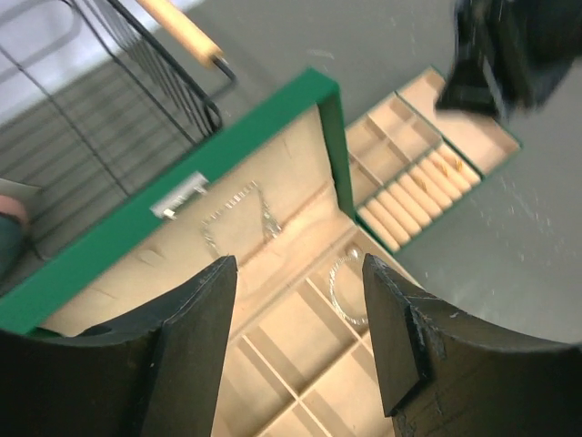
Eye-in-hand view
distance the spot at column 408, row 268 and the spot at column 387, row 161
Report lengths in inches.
Roughly 5.2 in in a straight line.
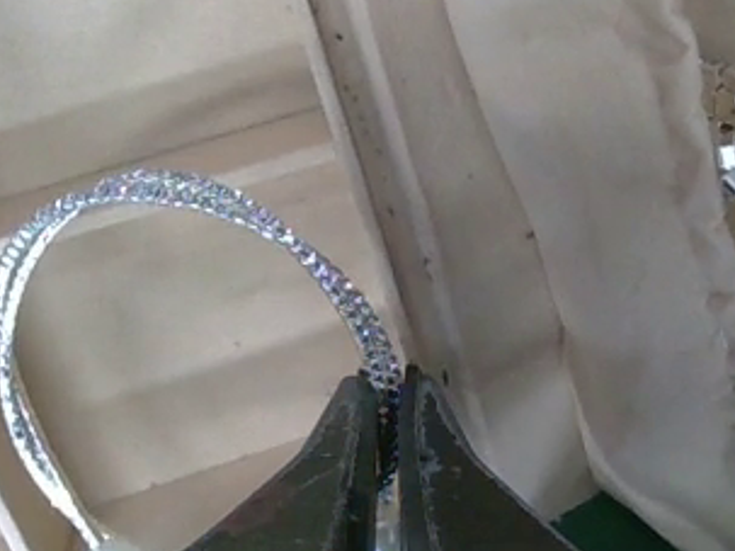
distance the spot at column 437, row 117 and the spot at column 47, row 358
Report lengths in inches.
Roughly 4.1 in in a straight line.
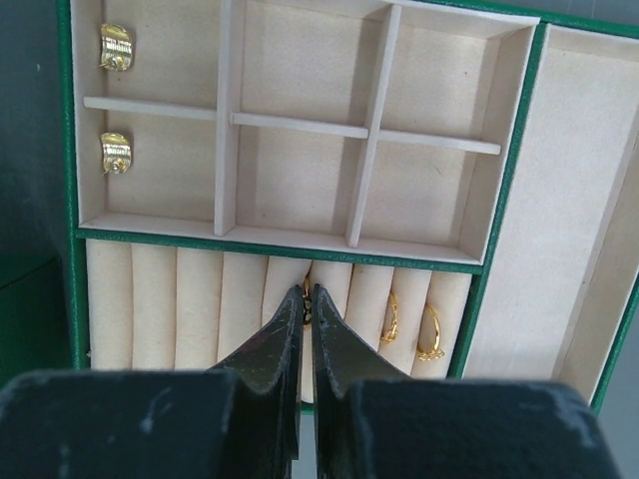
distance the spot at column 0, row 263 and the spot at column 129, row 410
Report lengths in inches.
Roughly 5.9 in in a straight line.
